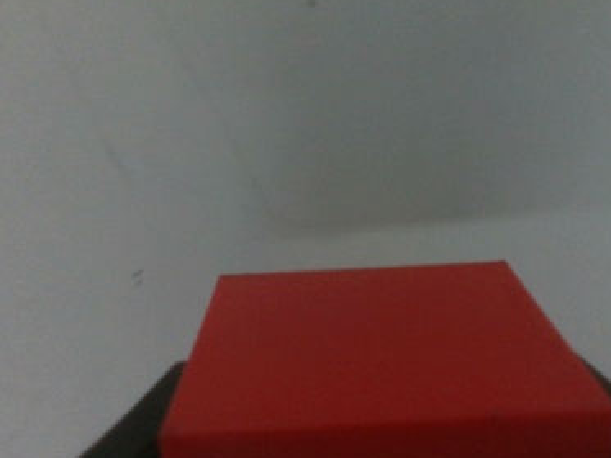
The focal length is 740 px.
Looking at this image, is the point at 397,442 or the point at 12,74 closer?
the point at 397,442

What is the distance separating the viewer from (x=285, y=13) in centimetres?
17.1

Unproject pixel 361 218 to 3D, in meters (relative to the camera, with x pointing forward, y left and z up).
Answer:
(0.178, -0.013, 0.003)

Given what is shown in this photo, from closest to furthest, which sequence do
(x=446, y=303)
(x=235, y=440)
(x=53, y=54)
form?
(x=235, y=440) → (x=446, y=303) → (x=53, y=54)

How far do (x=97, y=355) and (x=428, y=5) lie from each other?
0.379 feet

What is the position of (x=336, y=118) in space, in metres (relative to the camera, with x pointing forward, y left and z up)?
(0.174, -0.007, 0.026)

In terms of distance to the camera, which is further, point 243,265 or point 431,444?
point 243,265

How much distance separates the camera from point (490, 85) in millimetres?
173

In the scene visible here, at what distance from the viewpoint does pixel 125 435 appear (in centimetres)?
9.3

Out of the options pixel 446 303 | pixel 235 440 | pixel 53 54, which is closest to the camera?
pixel 235 440

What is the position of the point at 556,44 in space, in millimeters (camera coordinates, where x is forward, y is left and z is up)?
(171, -59, 44)

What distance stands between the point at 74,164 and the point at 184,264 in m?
0.034

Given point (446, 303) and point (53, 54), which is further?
point (53, 54)

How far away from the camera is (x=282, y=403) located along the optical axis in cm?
9.8

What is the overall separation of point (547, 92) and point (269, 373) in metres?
0.106

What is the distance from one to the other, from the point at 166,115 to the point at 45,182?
0.107ft

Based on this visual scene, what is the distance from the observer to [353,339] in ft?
0.380

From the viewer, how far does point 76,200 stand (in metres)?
0.179

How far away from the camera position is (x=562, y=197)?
0.580 ft

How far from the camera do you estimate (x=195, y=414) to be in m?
0.096

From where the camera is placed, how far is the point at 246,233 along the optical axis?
0.588ft

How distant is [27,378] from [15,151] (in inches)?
2.18

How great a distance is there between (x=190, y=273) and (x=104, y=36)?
0.191 ft
